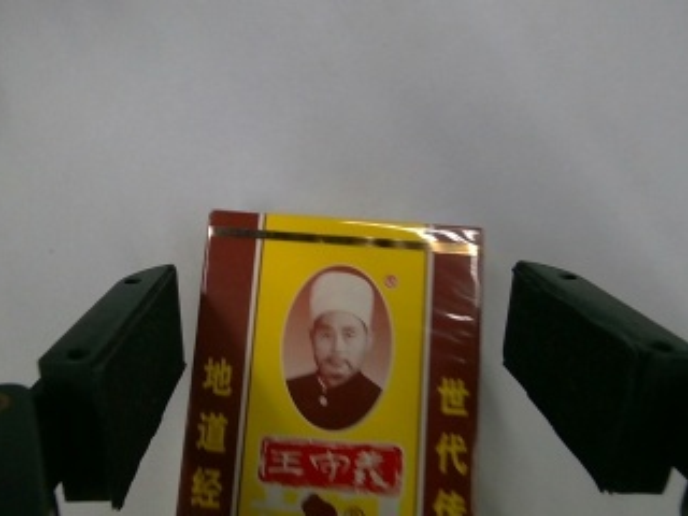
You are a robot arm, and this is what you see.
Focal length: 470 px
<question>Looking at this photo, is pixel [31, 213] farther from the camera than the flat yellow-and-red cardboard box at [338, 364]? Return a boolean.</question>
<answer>true</answer>
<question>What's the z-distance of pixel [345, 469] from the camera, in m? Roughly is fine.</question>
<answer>0.09 m</answer>
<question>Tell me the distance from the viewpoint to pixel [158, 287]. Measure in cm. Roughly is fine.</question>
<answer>8 cm</answer>
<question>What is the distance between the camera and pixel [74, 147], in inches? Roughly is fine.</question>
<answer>5 in</answer>
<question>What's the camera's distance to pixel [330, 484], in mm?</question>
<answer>92 mm</answer>
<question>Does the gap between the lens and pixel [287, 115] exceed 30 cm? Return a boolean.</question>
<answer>false</answer>
